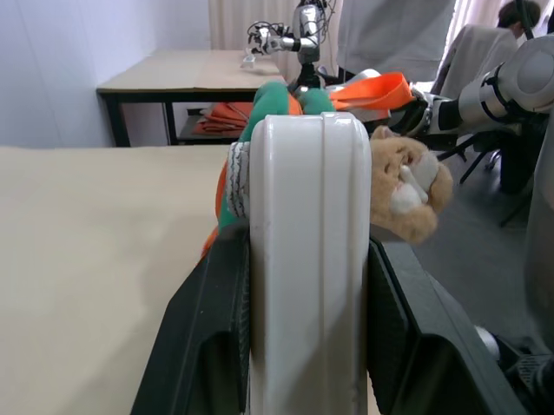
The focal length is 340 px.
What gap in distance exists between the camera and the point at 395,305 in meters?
0.06

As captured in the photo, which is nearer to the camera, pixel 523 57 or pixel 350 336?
pixel 350 336

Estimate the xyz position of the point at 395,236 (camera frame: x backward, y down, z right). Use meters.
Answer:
(-0.080, 0.007, 0.028)

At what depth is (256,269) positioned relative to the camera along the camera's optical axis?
0.08m

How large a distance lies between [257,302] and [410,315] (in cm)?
3.2

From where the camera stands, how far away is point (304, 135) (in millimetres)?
76

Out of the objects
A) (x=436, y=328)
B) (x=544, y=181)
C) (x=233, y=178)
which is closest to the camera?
(x=436, y=328)

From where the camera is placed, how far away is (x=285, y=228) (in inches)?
2.91

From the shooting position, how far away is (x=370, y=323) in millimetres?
74

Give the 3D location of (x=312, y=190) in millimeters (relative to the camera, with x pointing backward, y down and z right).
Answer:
(-74, -4, 8)

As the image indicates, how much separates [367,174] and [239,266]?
35mm

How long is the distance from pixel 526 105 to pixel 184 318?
39.9 centimetres

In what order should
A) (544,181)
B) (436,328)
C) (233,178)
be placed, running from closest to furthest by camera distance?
(436,328), (233,178), (544,181)

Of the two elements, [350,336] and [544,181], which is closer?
[350,336]

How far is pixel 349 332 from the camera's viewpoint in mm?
74

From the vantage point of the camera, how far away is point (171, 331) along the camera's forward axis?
60mm

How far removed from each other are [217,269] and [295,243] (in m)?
0.02

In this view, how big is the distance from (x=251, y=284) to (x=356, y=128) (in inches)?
1.67

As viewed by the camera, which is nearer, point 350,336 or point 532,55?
point 350,336

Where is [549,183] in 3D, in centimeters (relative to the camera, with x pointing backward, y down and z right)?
(-30.6, -2.2, 24.7)

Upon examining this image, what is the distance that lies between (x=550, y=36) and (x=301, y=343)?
0.40 m

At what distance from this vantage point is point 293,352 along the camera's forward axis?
0.07 m

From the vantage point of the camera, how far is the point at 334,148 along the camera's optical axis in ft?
0.25
